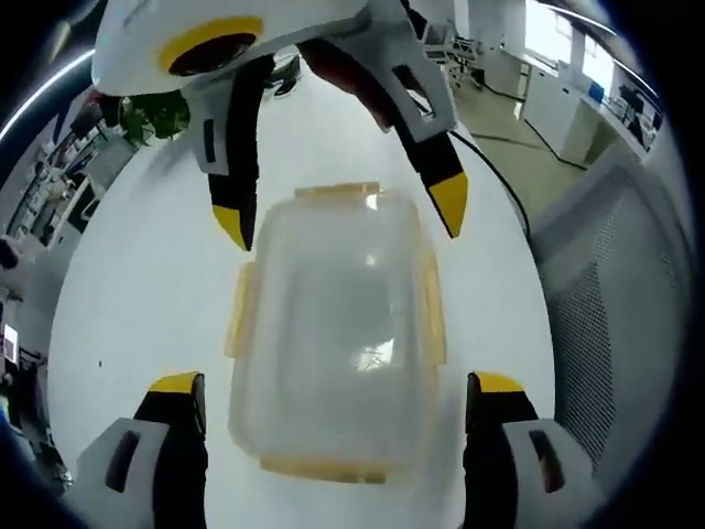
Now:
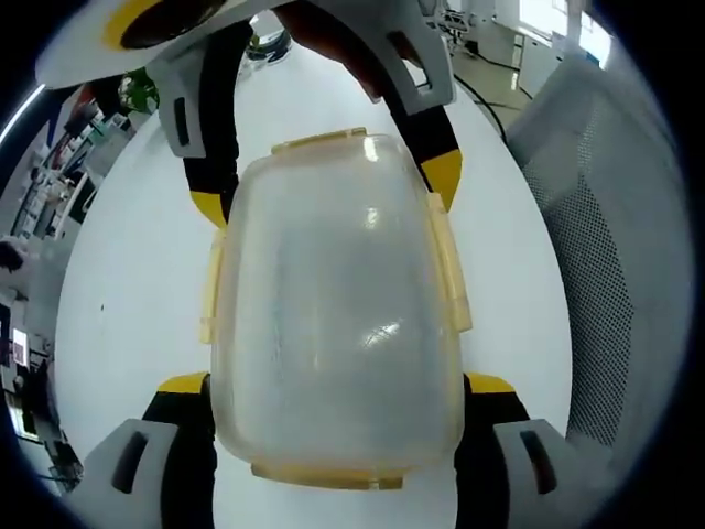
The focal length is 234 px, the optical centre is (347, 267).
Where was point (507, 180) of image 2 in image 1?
[525, 295]
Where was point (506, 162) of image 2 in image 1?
[527, 269]
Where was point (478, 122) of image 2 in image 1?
[503, 211]
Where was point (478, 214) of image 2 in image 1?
[491, 344]
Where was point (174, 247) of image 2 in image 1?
[172, 332]
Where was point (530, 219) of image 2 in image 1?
[539, 341]
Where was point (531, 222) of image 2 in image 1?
[540, 344]
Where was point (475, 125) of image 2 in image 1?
[499, 215]
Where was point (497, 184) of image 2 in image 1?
[515, 303]
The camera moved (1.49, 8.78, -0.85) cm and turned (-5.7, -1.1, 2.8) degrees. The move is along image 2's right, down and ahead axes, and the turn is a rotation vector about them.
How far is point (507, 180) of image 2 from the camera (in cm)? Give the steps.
In image 1: (525, 295)
Lens distortion: too large to triangulate
Depth by eye: about 18.1 cm
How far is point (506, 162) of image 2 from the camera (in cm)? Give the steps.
In image 1: (527, 269)
Lens distortion: too large to triangulate
Depth by eye: about 18.9 cm
